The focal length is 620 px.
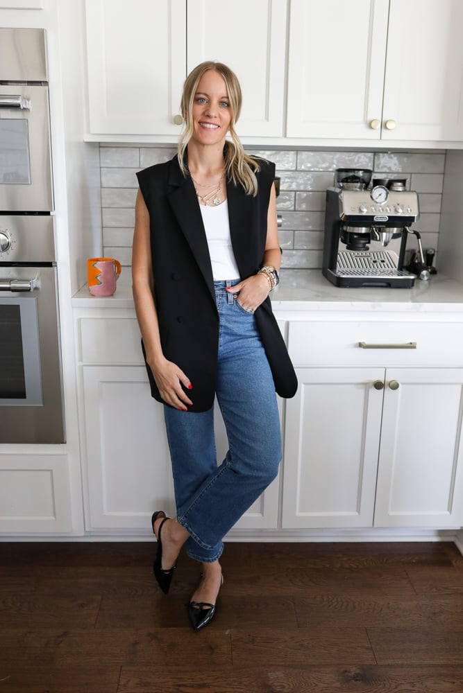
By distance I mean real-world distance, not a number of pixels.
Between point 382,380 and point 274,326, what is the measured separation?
50 cm

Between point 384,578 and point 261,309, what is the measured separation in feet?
3.45

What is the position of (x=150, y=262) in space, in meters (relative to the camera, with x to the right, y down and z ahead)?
(-0.23, -0.24, 1.80)

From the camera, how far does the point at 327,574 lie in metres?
2.14

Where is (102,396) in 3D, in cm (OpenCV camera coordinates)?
(-43, 17, 209)

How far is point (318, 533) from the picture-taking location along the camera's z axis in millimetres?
2326

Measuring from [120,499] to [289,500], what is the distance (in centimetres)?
60

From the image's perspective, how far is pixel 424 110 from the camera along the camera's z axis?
2176mm

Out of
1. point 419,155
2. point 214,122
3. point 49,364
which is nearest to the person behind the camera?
point 214,122

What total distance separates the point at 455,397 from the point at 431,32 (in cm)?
125

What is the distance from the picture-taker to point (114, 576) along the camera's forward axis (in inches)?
82.7

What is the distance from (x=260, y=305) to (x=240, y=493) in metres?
0.54

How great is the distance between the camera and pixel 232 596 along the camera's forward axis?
2.00m

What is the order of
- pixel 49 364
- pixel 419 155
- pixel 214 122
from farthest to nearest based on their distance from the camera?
pixel 419 155 → pixel 49 364 → pixel 214 122

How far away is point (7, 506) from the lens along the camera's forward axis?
217 cm

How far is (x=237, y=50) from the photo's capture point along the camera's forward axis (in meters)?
2.09

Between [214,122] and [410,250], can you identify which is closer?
[214,122]

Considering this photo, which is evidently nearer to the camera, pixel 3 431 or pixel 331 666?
pixel 331 666

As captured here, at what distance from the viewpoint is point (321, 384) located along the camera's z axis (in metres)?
2.09

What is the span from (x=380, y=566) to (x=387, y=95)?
1653mm

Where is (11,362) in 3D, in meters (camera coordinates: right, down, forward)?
(-0.72, 0.05, 2.02)

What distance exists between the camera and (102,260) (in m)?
2.02

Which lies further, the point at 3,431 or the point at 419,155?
the point at 419,155
